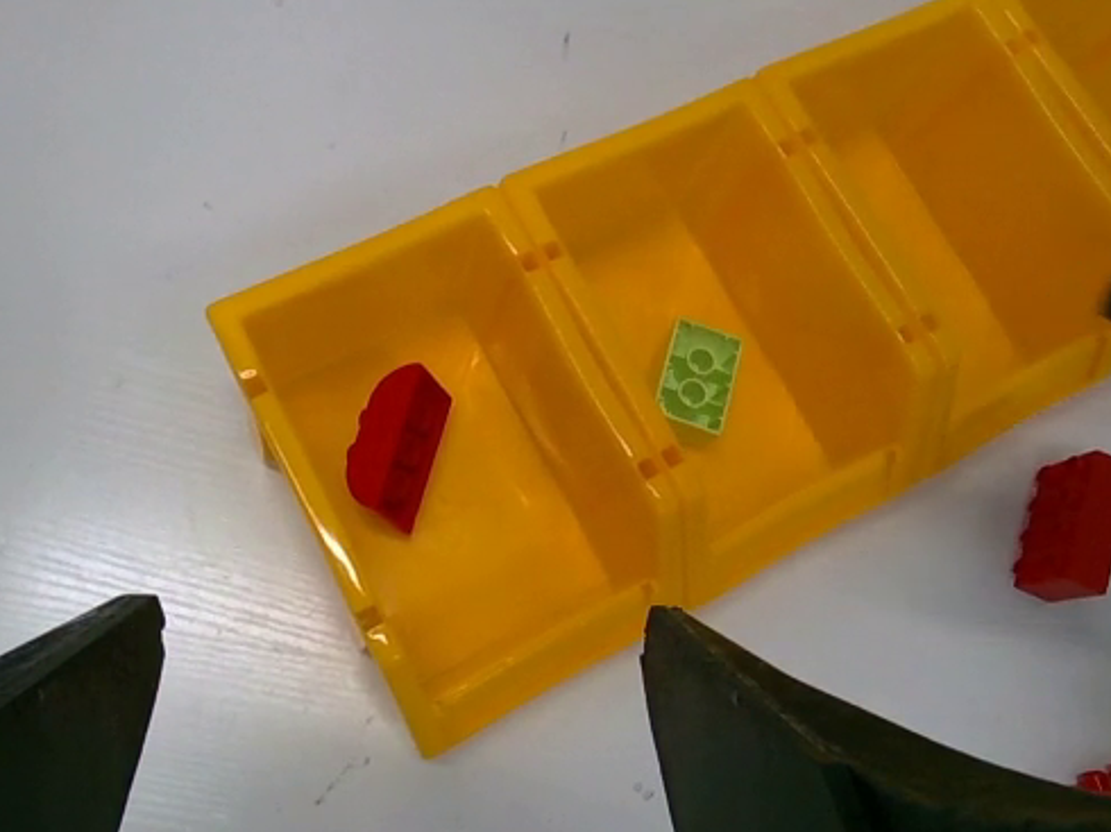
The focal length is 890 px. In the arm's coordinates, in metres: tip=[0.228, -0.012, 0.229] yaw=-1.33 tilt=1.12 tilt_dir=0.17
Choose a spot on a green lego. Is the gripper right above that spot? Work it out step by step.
Green lego: pixel (701, 357)
Where the gripper would land: (350, 688)
Offset right in the image ~ 0.149 m
Offset up in the image ~ 0.143 m
Image right, in the arm's axes = (cos(yaw), sin(yaw)) = (cos(-1.33), sin(-1.33)) = (0.238, -0.971)
Image up, in the arm's axes = (-sin(yaw), cos(yaw)) = (0.971, 0.238)
Move = offset right * image right + offset up * image up = 0.149 * (0.238, -0.971) + 0.143 * (0.971, 0.238) = (0.174, -0.111) m
New position = tip + move = (0.228, -0.012) + (0.174, -0.111) = (0.402, -0.123) m
Length of the move = sqrt(0.174**2 + (-0.111)**2) = 0.206 m
Lined up (within 0.02 m)? 0.206 >= 0.02, so no
